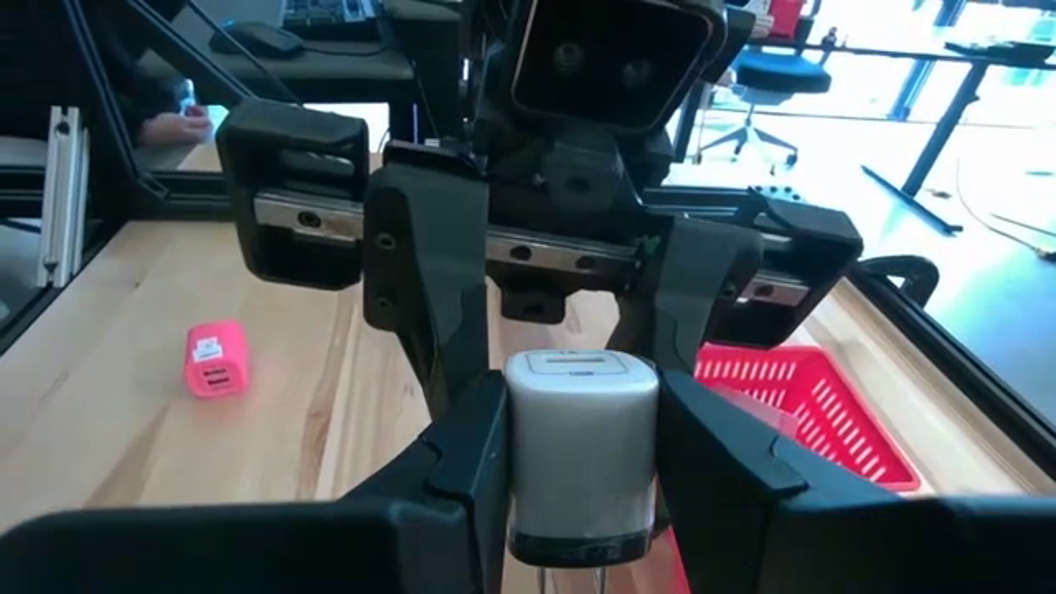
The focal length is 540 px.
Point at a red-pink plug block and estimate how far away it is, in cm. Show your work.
Location: (218, 347)
Endpoints: (216, 322), (216, 396)
Size in the image = 396 - 322 = 74 px
Real size ≈ 5.1 cm
Distance from the camera = focal length · real size / size in the image = 540 · 5.1 / 74 = 37.2 cm
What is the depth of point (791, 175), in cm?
312.2
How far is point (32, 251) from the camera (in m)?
0.470
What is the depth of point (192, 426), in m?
0.341
